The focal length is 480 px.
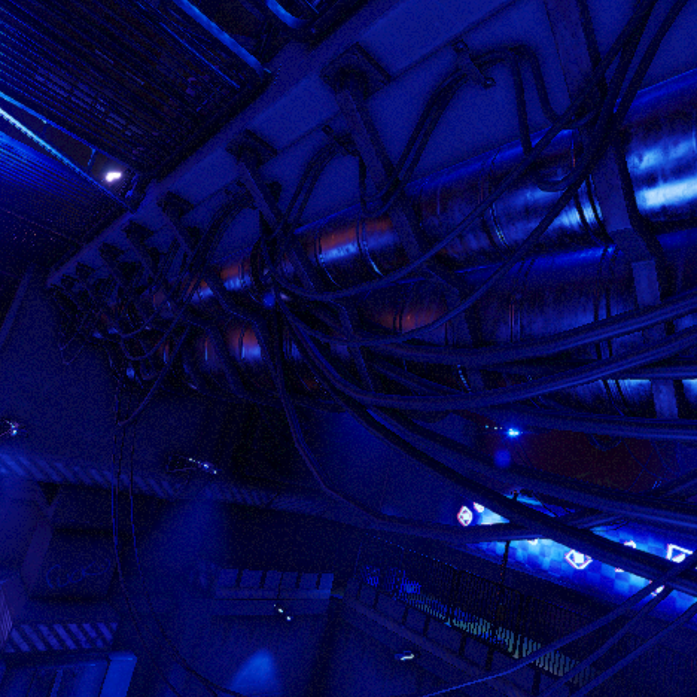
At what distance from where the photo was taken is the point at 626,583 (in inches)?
675

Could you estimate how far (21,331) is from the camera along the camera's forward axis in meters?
12.6

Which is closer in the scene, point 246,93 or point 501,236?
point 501,236

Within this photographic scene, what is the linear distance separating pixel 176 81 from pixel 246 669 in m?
88.5

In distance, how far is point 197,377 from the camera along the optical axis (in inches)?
366

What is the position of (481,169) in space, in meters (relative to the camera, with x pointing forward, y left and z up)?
(3.45, -0.97, 1.29)

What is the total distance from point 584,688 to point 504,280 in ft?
9.98

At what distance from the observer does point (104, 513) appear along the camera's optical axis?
46.6 ft

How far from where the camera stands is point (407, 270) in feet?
9.47

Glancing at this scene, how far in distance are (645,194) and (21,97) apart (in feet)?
20.6

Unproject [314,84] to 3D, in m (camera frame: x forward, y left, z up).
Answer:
(3.70, 0.24, 1.99)

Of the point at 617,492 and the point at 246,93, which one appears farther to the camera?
the point at 246,93

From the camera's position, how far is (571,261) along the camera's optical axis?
3831 mm

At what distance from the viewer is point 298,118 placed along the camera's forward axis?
4.11 m

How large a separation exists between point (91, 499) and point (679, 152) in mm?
15706

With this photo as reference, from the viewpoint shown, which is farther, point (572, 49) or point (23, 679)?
point (23, 679)

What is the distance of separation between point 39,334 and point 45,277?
1500mm

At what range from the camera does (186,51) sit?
419cm

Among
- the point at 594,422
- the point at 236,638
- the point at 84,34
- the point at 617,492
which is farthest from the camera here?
the point at 236,638

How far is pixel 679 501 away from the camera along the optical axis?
2486 millimetres

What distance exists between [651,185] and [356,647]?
63.2 ft

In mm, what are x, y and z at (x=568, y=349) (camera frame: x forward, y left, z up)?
(3370, -1591, -10)

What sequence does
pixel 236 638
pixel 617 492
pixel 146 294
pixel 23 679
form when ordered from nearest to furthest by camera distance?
pixel 617 492
pixel 146 294
pixel 23 679
pixel 236 638
